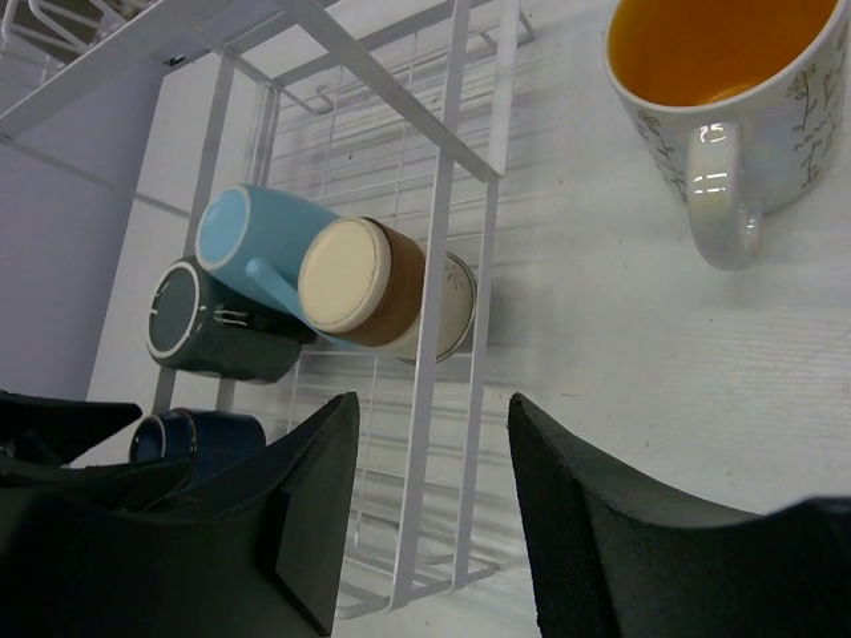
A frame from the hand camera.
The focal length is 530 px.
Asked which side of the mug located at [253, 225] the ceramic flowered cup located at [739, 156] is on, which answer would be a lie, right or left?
Left
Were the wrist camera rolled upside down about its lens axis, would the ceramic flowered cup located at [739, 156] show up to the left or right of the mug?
Left
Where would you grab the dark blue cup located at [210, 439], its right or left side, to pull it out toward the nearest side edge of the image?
Left
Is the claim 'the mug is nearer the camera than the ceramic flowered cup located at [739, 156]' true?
No
